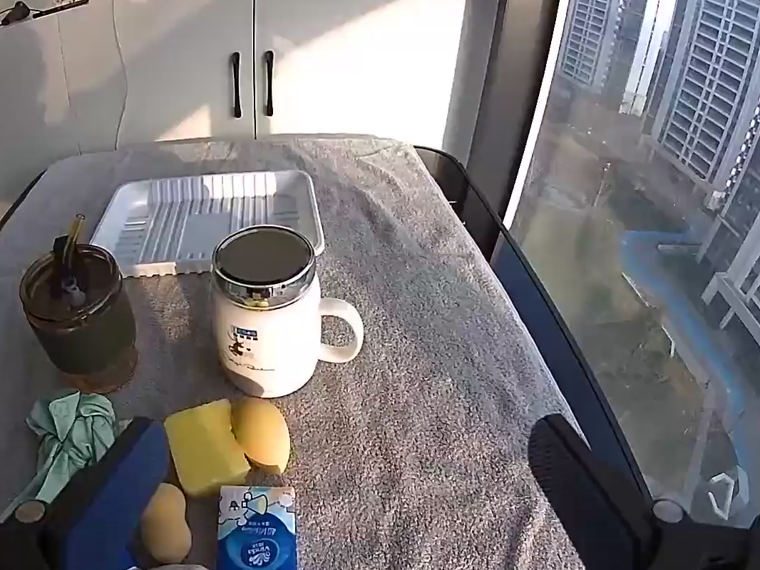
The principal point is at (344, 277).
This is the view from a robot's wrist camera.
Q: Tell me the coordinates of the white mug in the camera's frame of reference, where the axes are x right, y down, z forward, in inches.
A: -2.1, 0.3, 11.8
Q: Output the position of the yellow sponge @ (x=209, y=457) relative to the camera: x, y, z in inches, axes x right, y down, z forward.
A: -3.9, 4.6, 11.3
